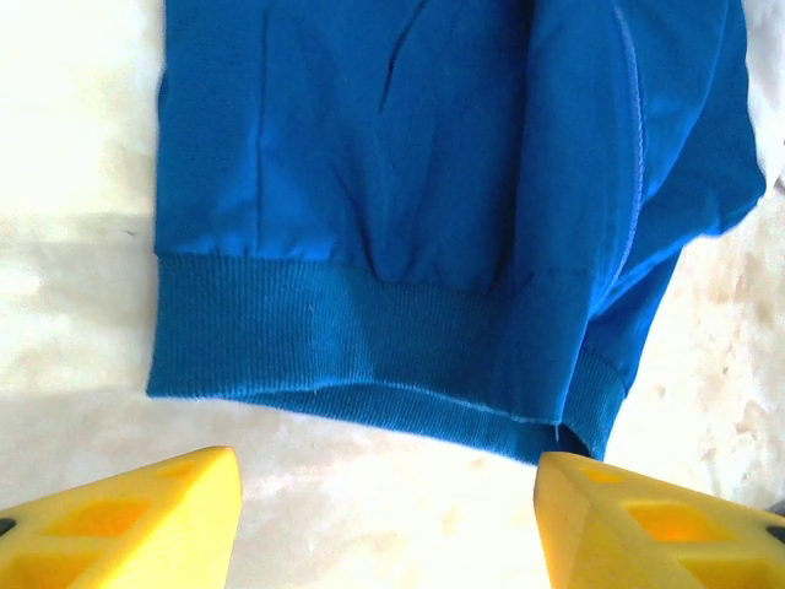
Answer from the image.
[INFO] side offset from the gripper to the blue jacket located at x=432, y=205: Right by 0.016 meters.
[INFO] the zipper teeth located at x=631, y=54 alignment move from the gripper axis: Right by 0.087 meters / up by 0.075 meters.
[INFO] tool tip to the ribbed hem located at x=323, y=340: 0.079 meters.
[INFO] Cam-frame fingertip up/down to face the blue jacket located at x=432, y=205: Up.
[INFO] forward reach from the jaw tips to the zipper teeth located at x=631, y=54: 0.124 meters.
